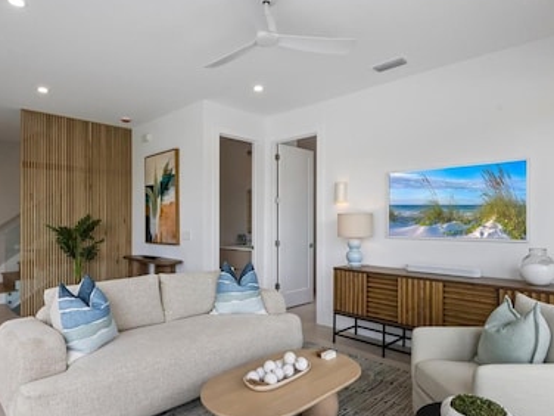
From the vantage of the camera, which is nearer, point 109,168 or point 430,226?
point 430,226

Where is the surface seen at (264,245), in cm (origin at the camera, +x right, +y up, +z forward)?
(-20, -55, 546)

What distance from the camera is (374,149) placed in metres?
4.48

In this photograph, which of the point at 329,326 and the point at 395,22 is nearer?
the point at 395,22

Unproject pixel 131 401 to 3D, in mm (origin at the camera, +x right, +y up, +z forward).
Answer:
(-913, -1215, 2296)

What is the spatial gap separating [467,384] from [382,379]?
115 cm

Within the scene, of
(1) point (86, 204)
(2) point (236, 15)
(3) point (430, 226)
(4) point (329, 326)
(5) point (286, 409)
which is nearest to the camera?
(5) point (286, 409)

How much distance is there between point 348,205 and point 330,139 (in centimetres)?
88

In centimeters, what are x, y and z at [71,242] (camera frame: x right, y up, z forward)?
(-301, -51, 539)

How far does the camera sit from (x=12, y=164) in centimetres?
728

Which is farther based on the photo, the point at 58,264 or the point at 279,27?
the point at 58,264

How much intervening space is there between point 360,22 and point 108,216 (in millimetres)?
4718

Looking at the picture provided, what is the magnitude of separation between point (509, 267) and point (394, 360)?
135 cm

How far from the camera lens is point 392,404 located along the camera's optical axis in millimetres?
2814

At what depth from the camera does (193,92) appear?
179 inches

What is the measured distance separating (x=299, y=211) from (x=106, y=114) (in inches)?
125

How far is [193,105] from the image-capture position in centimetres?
501

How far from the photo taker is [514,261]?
349cm

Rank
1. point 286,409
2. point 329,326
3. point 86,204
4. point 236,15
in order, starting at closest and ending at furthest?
1. point 286,409
2. point 236,15
3. point 329,326
4. point 86,204

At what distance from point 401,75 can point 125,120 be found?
3916mm

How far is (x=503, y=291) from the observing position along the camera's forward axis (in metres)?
3.12

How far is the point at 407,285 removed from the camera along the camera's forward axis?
12.1ft

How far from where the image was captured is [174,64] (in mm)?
3745
